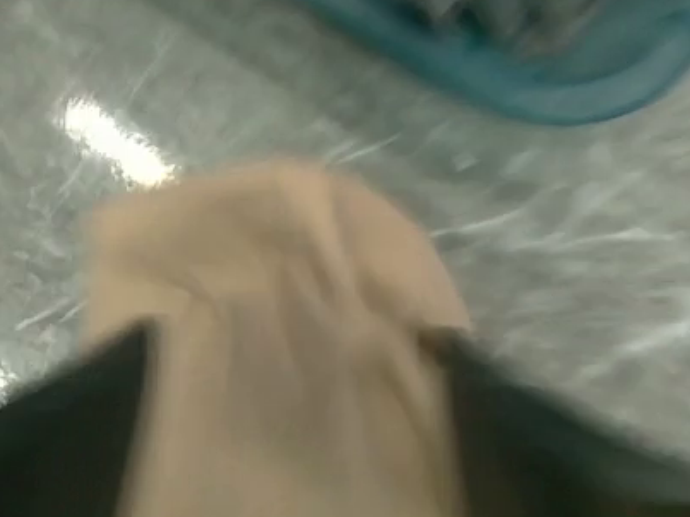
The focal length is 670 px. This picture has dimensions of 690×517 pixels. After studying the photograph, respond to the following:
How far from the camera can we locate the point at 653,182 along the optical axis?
13.47 inches

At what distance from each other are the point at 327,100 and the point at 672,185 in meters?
0.182

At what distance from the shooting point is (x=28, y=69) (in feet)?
0.915

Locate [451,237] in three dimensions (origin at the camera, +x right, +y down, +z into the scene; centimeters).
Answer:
(5.0, -1.0, 31.7)

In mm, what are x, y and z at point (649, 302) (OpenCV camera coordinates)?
(152, 22, 339)

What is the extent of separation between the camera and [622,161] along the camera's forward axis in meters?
0.339

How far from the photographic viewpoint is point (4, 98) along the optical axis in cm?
27.6

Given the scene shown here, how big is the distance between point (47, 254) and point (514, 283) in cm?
21.2

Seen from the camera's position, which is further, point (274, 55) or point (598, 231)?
point (598, 231)

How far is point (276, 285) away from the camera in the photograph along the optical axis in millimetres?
225

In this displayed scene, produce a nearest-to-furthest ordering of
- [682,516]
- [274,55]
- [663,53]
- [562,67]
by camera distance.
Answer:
[682,516] → [663,53] → [562,67] → [274,55]

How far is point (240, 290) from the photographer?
0.227 meters

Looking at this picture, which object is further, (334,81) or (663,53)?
(334,81)

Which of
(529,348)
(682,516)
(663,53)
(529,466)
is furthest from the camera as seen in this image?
(529,348)

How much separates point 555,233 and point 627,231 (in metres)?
0.039

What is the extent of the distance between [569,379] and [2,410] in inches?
11.06

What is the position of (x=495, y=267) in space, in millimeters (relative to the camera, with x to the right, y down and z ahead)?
(71, 4, 322)

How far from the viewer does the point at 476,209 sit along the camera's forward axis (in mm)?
321

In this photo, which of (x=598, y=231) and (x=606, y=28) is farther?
(x=598, y=231)

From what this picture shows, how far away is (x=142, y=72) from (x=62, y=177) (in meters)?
0.057

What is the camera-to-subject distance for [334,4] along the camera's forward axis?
224mm

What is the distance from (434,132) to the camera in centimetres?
31.7

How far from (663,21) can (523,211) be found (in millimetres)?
101
